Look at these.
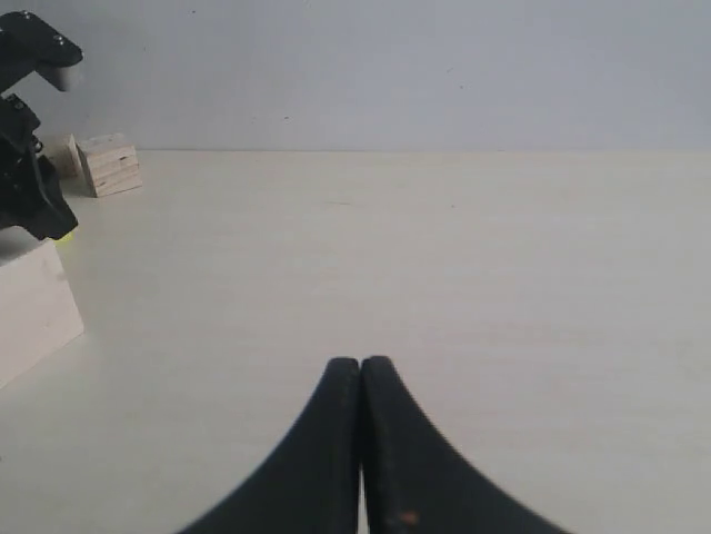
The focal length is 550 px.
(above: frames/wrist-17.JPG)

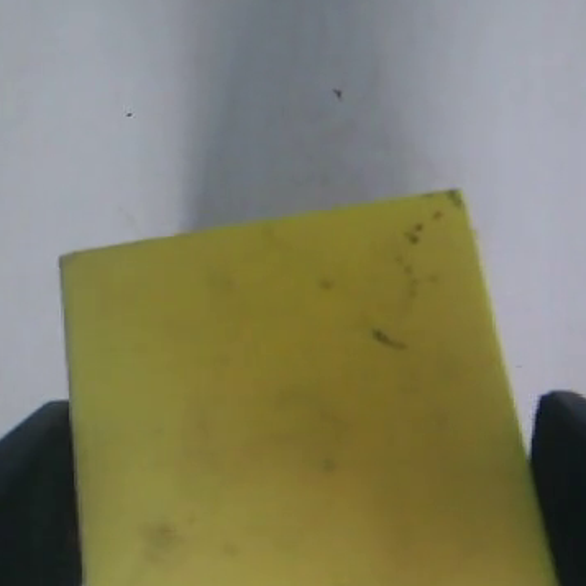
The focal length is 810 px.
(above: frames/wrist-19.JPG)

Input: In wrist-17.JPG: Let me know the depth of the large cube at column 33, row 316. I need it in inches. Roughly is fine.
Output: Around 15 in.
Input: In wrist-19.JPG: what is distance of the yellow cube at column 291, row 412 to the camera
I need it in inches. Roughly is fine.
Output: Maybe 4 in.
